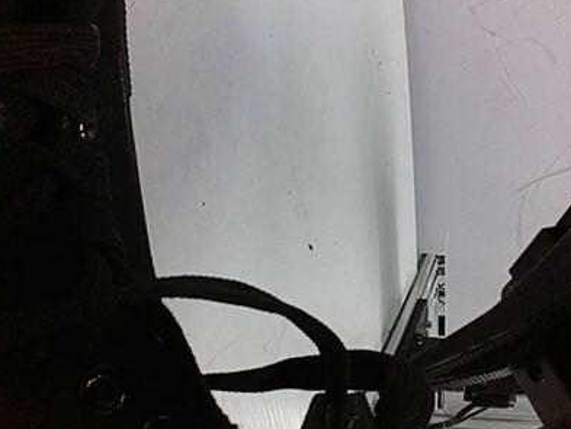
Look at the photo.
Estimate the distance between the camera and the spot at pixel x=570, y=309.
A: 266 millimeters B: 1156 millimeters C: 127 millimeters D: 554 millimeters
C

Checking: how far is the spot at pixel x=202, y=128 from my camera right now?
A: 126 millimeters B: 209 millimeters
B

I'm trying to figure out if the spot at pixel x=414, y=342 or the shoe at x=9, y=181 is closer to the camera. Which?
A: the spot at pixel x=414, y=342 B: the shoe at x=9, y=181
B

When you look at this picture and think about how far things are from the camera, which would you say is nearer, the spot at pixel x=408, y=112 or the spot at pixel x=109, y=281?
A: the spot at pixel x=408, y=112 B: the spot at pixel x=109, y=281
B

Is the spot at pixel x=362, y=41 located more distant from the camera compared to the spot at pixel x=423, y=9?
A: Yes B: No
B

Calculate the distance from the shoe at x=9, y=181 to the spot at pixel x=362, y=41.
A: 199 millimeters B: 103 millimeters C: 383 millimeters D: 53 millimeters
C

